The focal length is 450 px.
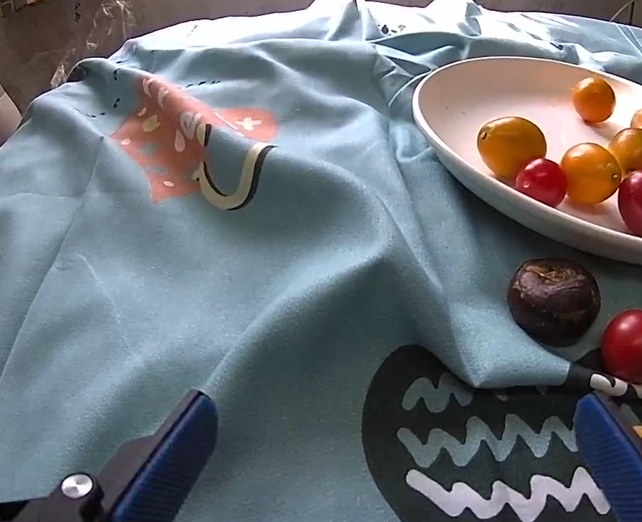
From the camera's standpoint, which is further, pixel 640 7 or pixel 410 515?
pixel 640 7

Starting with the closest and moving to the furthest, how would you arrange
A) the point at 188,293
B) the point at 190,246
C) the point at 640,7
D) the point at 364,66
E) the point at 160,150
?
the point at 188,293 → the point at 190,246 → the point at 160,150 → the point at 364,66 → the point at 640,7

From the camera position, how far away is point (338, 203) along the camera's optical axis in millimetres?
194

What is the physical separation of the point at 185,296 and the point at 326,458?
10.0cm

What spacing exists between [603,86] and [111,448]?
15.47 inches

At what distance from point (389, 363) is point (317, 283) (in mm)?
42

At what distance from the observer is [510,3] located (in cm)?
91.7

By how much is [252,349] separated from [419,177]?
0.483 feet

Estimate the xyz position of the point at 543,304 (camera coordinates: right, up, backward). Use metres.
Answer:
(0.089, -0.018, -0.163)

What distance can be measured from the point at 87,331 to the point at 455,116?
0.876 ft

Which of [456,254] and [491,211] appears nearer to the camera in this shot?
[456,254]

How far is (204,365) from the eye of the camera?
0.17 metres

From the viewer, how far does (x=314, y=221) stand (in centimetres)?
20.4

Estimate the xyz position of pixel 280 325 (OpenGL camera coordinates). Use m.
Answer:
(-0.015, -0.022, -0.156)

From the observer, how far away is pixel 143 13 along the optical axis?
0.95m

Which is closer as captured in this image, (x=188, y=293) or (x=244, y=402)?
(x=244, y=402)

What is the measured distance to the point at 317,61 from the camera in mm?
341

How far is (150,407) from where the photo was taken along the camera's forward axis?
0.16 m

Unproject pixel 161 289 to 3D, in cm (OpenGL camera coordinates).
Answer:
(-7.8, -1.3, -20.6)

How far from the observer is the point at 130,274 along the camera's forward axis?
0.21 metres

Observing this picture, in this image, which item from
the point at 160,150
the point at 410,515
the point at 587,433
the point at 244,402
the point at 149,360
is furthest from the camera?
the point at 160,150

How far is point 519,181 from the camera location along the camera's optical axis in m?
0.21

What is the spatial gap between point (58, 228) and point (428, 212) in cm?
21.8
